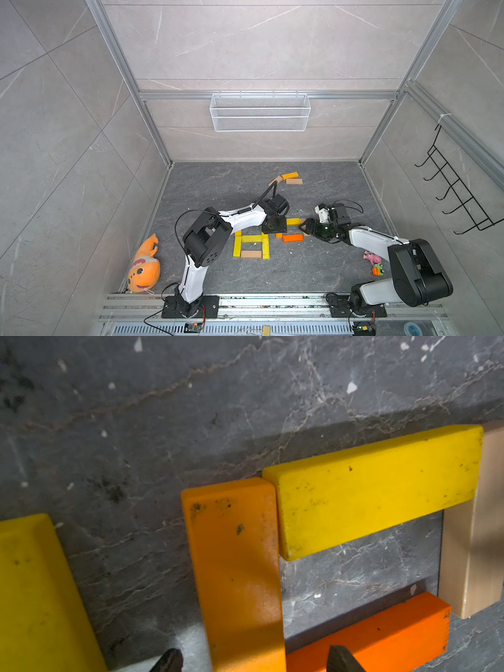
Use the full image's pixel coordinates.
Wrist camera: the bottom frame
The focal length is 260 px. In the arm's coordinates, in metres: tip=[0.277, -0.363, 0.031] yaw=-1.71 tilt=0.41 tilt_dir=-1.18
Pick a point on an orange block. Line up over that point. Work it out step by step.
Orange block: at (238, 586)
Where the gripper would land: (254, 663)
Error right in the picture ≈ -0.005 m
Error up in the picture ≈ 0.031 m
Picture right, in the arm's axes = (cos(yaw), sin(yaw)) = (cos(-1.71), sin(-1.71)) = (-0.139, -0.990)
Picture up, in the arm's axes = (-sin(yaw), cos(yaw)) = (0.990, -0.139)
Move = error right · picture right + error up · picture up = -0.005 · (-0.139, -0.990) + 0.031 · (0.990, -0.139) = (0.031, 0.001) m
Target = tip + move = (0.277, -0.363) + (0.031, 0.001) = (0.308, -0.362) m
Length of the move = √(0.031² + 0.001²) = 0.031 m
Lined up before the move (within 0.02 m)? 0.031 ≥ 0.02, so no
